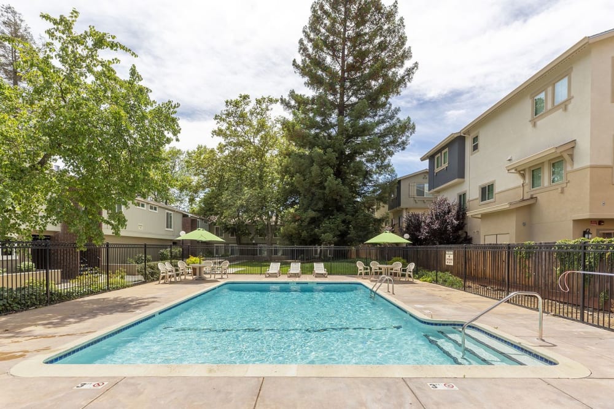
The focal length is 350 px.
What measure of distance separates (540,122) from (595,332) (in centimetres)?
1115

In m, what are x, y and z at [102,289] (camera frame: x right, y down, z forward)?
(-7.70, 3.19, 13.09)

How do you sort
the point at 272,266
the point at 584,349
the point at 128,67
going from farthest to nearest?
the point at 272,266
the point at 128,67
the point at 584,349

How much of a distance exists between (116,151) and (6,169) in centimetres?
277

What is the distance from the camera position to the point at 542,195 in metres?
14.8

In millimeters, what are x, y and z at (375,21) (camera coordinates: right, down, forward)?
(5802, -15507, 29422)

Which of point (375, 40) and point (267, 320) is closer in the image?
point (267, 320)

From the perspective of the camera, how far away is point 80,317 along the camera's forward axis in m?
8.54

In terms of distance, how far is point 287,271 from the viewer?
872 inches

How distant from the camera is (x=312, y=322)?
973 centimetres

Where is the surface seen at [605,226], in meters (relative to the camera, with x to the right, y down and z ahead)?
(10.91, 0.81, 12.70)

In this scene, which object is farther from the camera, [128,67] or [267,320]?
[128,67]

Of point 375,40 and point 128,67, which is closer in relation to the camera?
point 128,67

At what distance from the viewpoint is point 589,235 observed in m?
12.7

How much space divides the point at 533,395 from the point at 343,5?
31.5 meters

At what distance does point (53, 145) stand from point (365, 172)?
22.5 m

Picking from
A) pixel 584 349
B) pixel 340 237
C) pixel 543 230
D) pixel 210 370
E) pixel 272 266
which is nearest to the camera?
pixel 210 370

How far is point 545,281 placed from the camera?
9.97 m

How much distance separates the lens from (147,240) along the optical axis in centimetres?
2872

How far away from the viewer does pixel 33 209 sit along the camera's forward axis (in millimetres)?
11828

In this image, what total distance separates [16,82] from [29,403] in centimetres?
3327

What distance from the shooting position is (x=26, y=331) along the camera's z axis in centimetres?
716

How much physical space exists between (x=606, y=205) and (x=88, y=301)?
1770cm
